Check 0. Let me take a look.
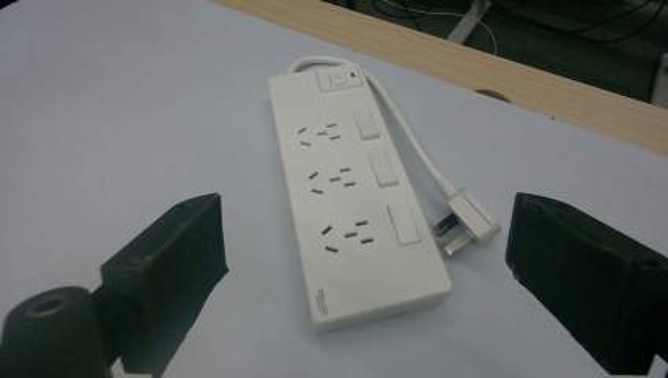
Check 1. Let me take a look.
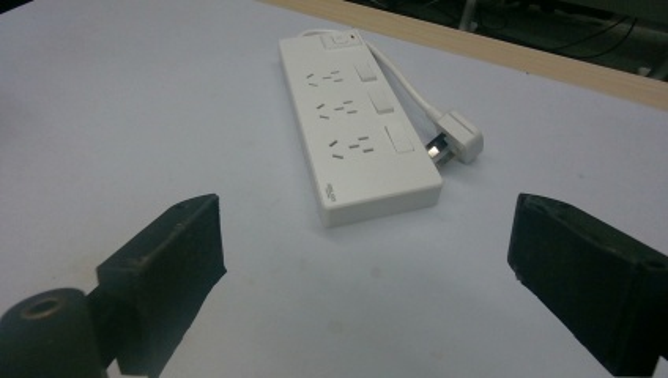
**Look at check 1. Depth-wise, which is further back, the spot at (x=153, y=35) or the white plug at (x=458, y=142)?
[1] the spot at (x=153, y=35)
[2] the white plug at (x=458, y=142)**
1

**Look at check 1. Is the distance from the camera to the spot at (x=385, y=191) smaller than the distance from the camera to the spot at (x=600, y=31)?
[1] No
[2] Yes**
2

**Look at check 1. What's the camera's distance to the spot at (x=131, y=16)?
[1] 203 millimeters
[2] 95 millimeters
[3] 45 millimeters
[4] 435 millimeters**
4

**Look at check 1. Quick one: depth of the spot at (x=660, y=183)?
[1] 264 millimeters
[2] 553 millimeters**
1

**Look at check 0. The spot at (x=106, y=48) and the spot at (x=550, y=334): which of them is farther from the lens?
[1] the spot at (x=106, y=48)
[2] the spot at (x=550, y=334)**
1

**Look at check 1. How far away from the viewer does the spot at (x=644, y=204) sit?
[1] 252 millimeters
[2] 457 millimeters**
1

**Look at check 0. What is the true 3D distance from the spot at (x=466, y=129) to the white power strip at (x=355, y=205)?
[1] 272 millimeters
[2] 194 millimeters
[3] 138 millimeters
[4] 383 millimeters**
3

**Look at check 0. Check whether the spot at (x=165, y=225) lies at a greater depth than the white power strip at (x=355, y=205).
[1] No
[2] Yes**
1

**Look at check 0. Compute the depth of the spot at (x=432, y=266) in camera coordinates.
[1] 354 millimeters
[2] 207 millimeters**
2

